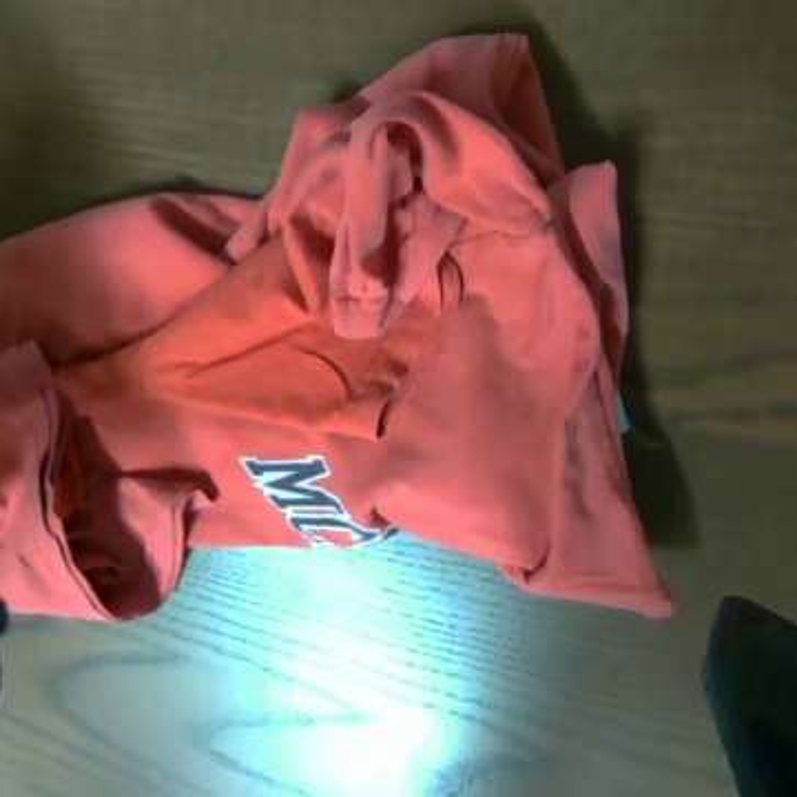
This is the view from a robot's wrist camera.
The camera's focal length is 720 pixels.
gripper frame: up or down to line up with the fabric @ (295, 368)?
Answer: Shift down.
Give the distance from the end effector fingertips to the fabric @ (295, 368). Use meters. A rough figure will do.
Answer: The gap is 0.24m.
